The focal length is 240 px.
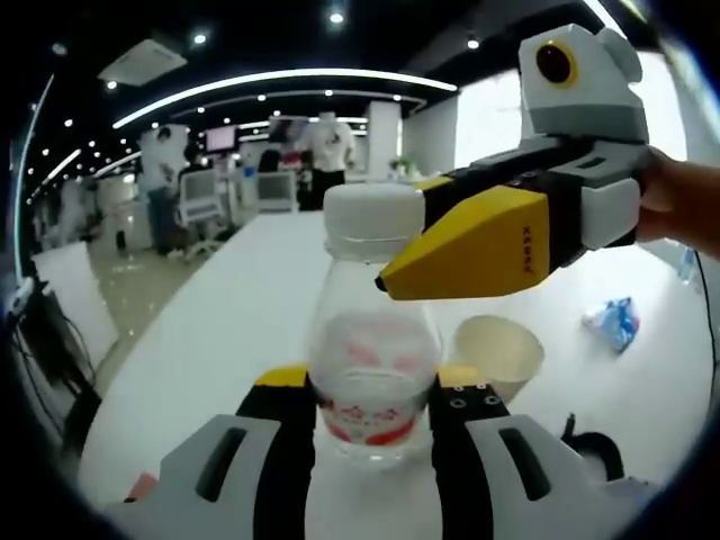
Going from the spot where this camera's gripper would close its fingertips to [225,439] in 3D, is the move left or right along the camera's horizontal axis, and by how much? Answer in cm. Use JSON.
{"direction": "left", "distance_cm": 4.1}

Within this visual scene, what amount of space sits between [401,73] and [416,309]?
462.3 centimetres

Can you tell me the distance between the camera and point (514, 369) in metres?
0.120

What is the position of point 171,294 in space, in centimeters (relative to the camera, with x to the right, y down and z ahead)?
(-176.6, 26.3, 157.5)

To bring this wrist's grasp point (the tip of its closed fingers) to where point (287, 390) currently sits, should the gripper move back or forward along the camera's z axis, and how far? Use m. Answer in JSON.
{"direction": "back", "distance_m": 0.043}

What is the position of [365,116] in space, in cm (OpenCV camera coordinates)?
(-11.5, -373.1, 519.2)

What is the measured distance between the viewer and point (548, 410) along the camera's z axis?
148 millimetres

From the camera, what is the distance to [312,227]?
69.1 cm

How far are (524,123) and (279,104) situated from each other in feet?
16.525

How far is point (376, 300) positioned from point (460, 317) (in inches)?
10.21

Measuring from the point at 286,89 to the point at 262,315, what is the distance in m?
5.366

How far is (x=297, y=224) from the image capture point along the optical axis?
2.396ft

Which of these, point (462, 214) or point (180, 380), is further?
point (180, 380)

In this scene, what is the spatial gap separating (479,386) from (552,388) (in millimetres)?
189

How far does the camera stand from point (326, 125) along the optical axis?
2.280 m

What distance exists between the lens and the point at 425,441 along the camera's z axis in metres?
0.143

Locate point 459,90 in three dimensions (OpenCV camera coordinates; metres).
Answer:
(1.736, -3.362, 3.468)

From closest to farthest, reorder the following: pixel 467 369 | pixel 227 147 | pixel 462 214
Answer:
pixel 462 214 < pixel 467 369 < pixel 227 147

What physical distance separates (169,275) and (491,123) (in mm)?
4862

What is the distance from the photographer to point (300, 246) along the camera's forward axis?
0.536 m

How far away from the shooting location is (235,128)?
2.395m

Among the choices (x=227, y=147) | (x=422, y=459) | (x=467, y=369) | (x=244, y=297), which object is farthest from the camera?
(x=227, y=147)

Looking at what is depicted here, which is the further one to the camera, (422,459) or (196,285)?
(196,285)

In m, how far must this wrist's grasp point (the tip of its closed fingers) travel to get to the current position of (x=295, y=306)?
0.215

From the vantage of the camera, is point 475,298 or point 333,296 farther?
point 475,298

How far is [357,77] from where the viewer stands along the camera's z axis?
3.639 meters

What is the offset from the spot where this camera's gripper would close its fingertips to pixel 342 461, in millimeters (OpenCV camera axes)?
(-17, 91, 3)
